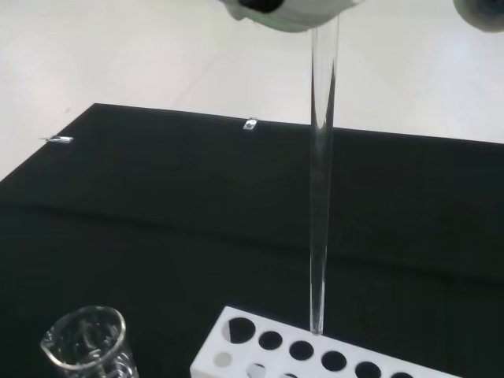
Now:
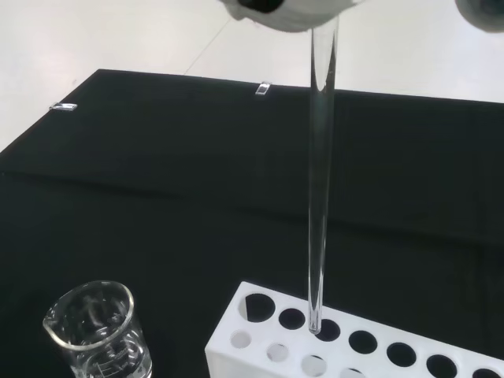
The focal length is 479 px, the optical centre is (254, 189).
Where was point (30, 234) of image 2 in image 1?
[27, 262]
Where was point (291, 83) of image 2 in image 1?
[278, 119]
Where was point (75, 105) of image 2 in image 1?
[71, 138]
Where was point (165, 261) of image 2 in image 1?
[155, 288]
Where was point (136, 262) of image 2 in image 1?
[127, 289]
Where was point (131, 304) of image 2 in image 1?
[123, 328]
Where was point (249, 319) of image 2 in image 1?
[231, 341]
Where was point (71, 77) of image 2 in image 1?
[68, 111]
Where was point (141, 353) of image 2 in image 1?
[130, 374]
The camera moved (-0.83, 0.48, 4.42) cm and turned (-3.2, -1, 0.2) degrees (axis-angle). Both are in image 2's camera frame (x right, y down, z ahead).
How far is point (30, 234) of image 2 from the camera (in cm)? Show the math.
Same point in image 1: (27, 262)
Lens distortion: small
Corrected for the turn = (27, 262) rotated by (3.2, 1, -0.2) degrees = (39, 235)
Shift in x = 39 − 30 = 9 px, too small to triangulate
Estimated depth ≈ 61.0 cm
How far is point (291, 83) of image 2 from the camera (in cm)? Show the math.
Same point in image 1: (278, 119)
Lens distortion: small
Corrected for the turn = (278, 119) rotated by (3.2, 1, -0.2) degrees = (286, 91)
Shift in y = 91 − 83 = 8 px, too small to triangulate
Estimated depth ≈ 89.2 cm
